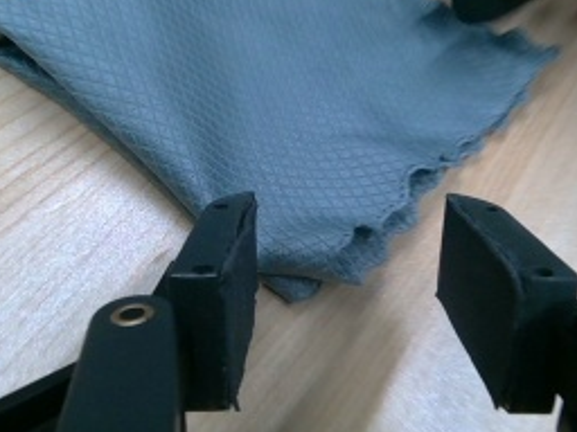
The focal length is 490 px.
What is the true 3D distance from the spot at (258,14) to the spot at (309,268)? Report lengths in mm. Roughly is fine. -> 84 millimetres
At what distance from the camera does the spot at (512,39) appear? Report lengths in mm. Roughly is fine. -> 166 millimetres
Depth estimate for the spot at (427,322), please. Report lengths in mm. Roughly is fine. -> 120 millimetres
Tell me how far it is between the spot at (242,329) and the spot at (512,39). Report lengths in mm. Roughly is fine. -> 145 millimetres
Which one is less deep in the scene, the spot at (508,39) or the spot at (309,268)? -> The spot at (309,268)
